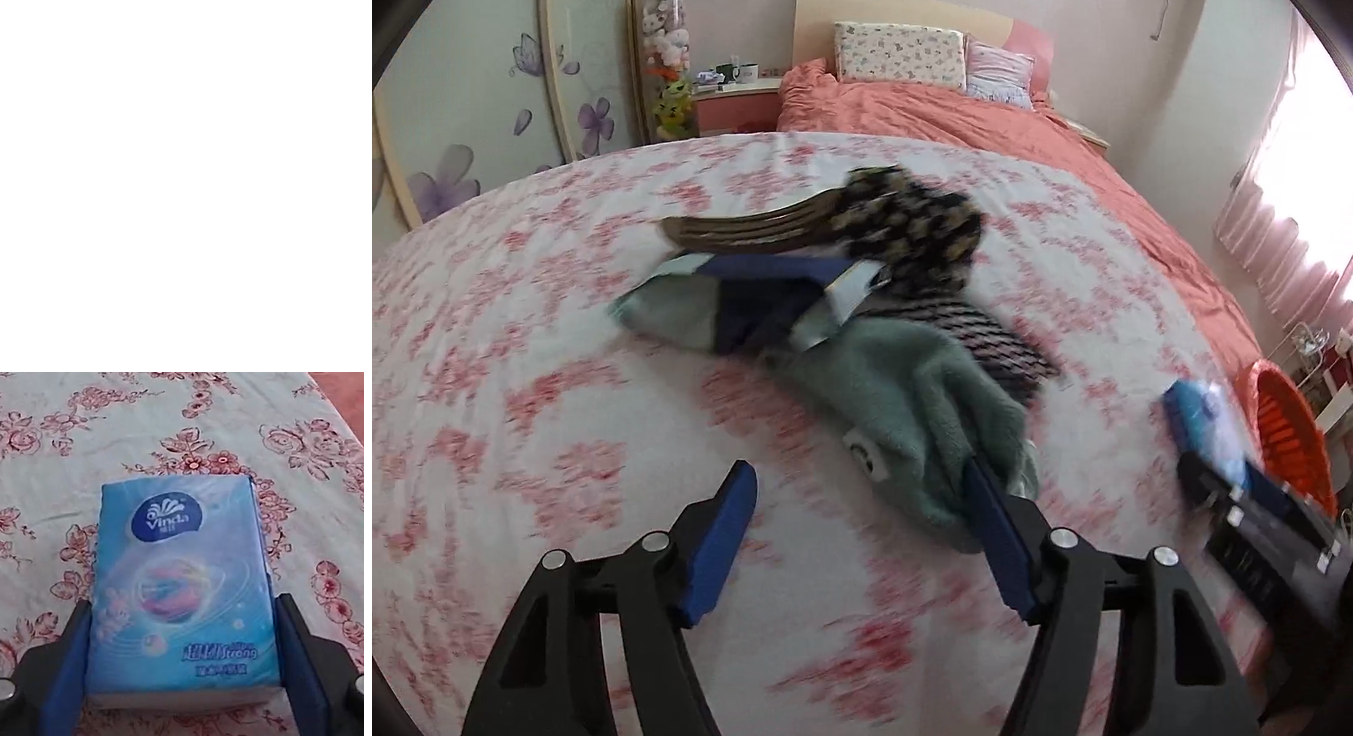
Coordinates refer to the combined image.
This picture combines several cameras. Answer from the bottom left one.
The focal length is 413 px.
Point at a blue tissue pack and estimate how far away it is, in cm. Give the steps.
Location: (183, 544)
Opposite edges: (92, 593), (272, 593)
Apparent span = 272 − 92 = 180 px
Physical span ≈ 4.9 cm
Distance from the camera = focal length × physical span / apparent span = 413 × 4.9 / 180 = 11.2 cm
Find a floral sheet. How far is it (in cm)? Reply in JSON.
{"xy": [55, 397], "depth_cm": 20.1}
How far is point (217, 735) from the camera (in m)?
0.10
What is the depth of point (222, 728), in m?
0.10
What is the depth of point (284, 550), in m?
0.14
